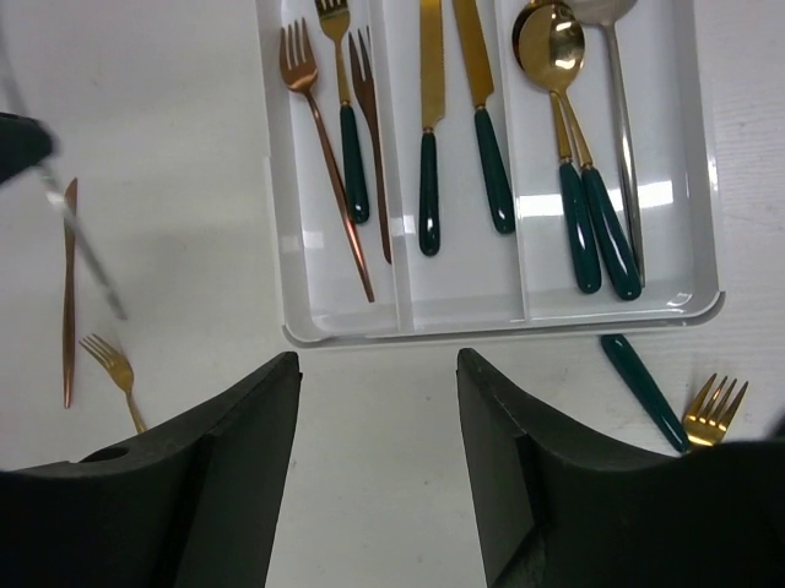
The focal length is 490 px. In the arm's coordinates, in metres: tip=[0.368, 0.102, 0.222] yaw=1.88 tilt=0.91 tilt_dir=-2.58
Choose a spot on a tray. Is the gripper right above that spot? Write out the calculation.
Tray: pixel (491, 325)
Where the gripper would land: (473, 324)
Offset right in the picture: about 0.011 m
Offset up in the picture: about 0.000 m
Picture right, in the arm's axes = (cos(yaw), sin(yaw)) = (cos(1.88), sin(1.88)) = (-0.304, 0.953)
Picture up, in the arm's axes = (-sin(yaw), cos(yaw)) = (-0.953, -0.304)
Move = offset right * picture right + offset up * picture up = 0.011 * (-0.304, 0.953) + 0.000 * (-0.953, -0.304) = (-0.003, 0.010) m
Target = tip + move = (0.368, 0.102) + (-0.003, 0.010) = (0.365, 0.112) m
Distance to move = sqrt((-0.003)^2 + 0.010^2) = 0.010 m
Lined up (within 0.02 m)? 0.010 < 0.02, so yes
